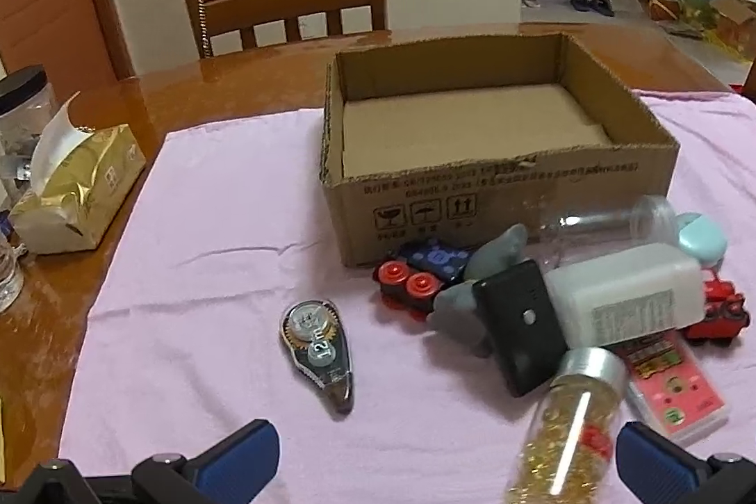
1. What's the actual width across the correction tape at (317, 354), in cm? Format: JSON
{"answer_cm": 3.4}
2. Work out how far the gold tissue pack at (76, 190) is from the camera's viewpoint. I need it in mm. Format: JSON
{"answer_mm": 365}
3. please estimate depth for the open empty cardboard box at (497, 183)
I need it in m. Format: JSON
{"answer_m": 0.331}
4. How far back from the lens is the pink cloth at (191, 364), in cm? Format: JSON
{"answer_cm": 31.0}
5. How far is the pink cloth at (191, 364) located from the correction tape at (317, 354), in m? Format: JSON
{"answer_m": 0.091}
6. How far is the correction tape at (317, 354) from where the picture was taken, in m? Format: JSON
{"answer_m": 0.305}
